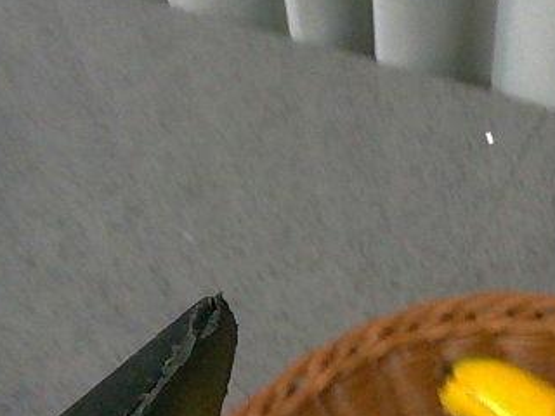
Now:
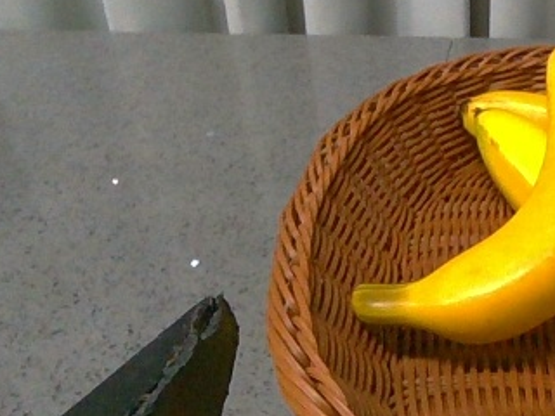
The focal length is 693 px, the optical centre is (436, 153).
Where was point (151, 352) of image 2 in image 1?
on the gripper
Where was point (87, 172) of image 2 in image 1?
[33, 277]
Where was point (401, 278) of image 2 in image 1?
out of view
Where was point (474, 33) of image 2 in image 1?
out of view
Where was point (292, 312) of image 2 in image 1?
out of view
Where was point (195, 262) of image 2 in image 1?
out of view
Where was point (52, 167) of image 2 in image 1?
[6, 254]
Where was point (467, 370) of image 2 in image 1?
out of view
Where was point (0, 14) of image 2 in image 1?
out of view
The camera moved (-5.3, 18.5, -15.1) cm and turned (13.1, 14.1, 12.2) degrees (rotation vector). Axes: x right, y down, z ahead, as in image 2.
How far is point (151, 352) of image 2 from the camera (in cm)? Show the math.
Same point in image 1: it moves with the camera, so can't triangulate
Depth ≈ 8.6 cm
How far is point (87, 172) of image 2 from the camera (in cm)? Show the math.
Same point in image 1: (33, 277)
Lens distortion: small
With the camera's turn undone = (33, 277) rotated by (-13.1, -14.1, -12.2) degrees = (-229, 633)
Shift in y = 633 − 172 = 461 px
Pixels from centre = 633 − 153 = 480 px
Depth = (focal length × move down − pixels from centre × move ahead) / shift = (693 × 18.5 − 480 × (-15.1)) / 461 = (12820.5 − (-7248)) / 461 = 20068.5 / 461 = 43.5 cm
